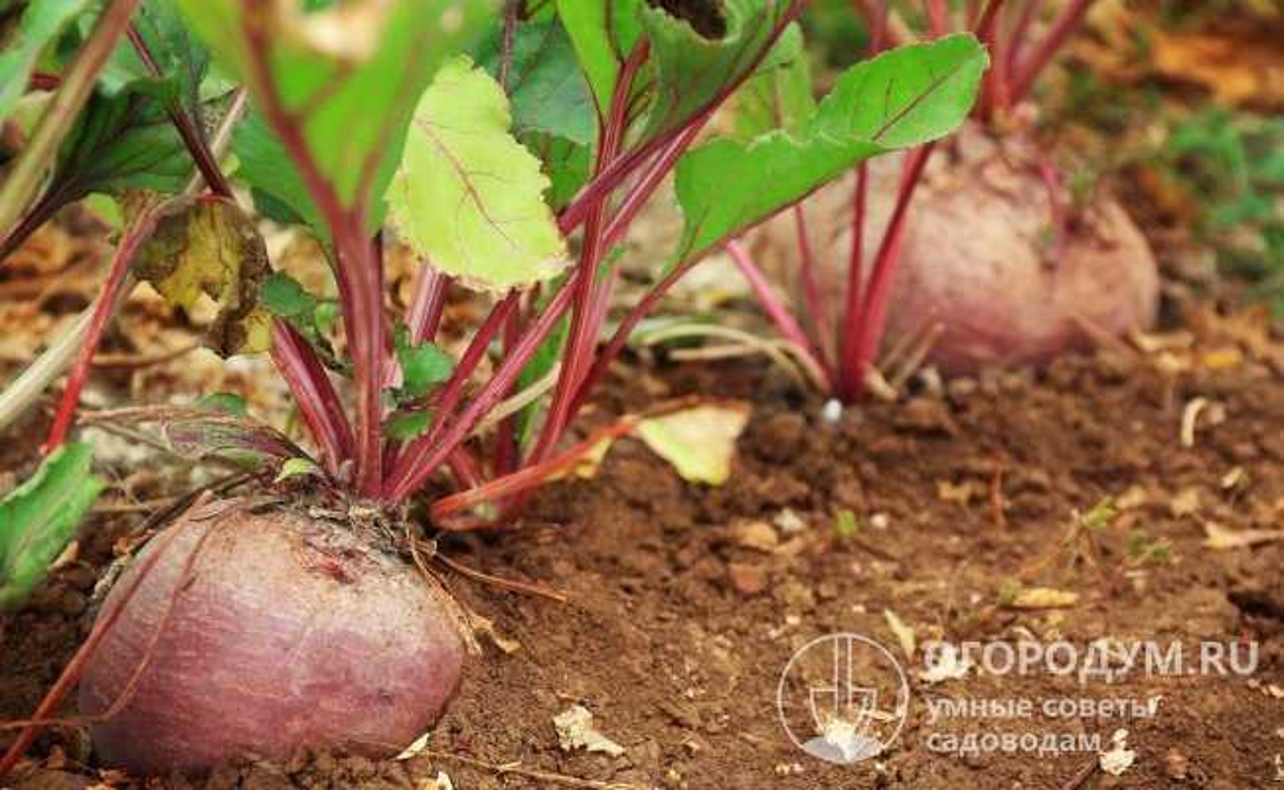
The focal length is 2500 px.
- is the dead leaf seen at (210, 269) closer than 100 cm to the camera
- yes
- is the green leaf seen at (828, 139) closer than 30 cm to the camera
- no
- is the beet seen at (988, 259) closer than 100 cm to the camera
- yes
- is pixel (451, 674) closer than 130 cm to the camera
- yes
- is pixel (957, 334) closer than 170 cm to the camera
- yes
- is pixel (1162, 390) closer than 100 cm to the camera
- yes
